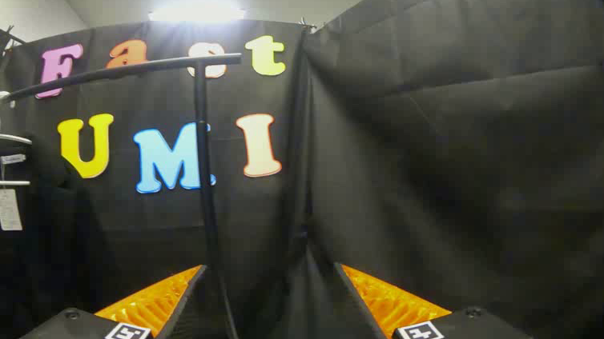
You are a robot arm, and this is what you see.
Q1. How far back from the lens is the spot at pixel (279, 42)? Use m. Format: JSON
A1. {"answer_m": 1.240}

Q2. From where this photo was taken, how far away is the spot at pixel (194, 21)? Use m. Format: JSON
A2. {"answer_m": 1.097}

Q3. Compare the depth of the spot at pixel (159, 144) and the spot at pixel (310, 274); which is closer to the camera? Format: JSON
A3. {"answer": "spot at pixel (159, 144)"}

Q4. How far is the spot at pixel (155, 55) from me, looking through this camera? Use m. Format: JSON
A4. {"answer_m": 1.022}

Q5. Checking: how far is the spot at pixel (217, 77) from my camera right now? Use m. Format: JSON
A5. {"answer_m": 1.099}

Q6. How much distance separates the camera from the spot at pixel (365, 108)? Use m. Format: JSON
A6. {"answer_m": 0.927}

